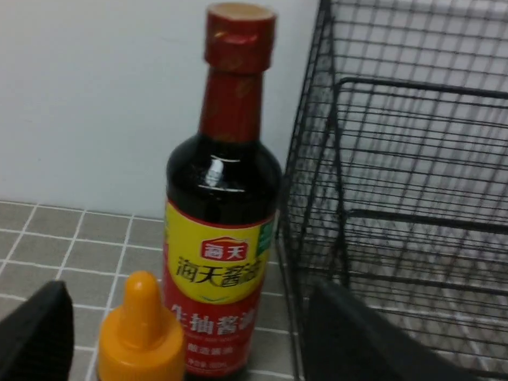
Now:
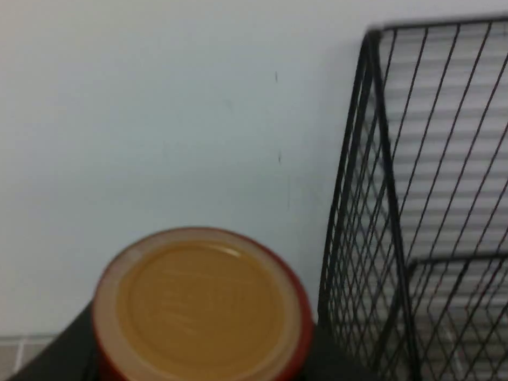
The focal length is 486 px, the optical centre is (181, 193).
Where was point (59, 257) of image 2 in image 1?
[84, 123]
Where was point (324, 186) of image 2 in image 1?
[295, 86]
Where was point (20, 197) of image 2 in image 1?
[71, 57]
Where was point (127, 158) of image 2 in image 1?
[159, 35]
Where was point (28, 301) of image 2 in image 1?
[47, 167]
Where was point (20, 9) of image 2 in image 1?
out of view
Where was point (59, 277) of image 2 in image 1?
[79, 144]
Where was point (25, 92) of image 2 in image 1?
out of view
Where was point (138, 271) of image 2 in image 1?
moved
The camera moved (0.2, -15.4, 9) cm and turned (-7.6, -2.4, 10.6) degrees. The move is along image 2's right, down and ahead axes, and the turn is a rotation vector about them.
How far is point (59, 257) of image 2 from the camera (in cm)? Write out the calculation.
In image 1: (84, 123)
Lens distortion: small
With the camera's turn undone = (84, 123) rotated by (7.6, 2.4, -10.6) degrees = (85, 75)
Parallax in y = 75 - 257 = -182 px
Pixels from centre = 75 - 193 = -118 px
Depth = (focal length * move down - pixels from centre * move ahead) / parallax = (486 * (-15.4) - (-118) * 9) / (-182) = (-7484.4 - (-1062)) / (-182) = -6422.4 / (-182) = 35.3 cm
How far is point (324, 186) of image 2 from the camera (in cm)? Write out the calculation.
In image 1: (295, 86)
Lens distortion: small
With the camera's turn undone = (295, 86) rotated by (7.6, 2.4, -10.6) degrees = (293, -8)
Parallax in y = -8 - 186 = -194 px
Pixels from centre = -8 - 193 = -201 px
Depth = (focal length * move down - pixels from centre * move ahead) / parallax = (486 * (-15.4) - (-201) * 9) / (-194) = (-7484.4 - (-1809)) / (-194) = -5675.4 / (-194) = 29.3 cm
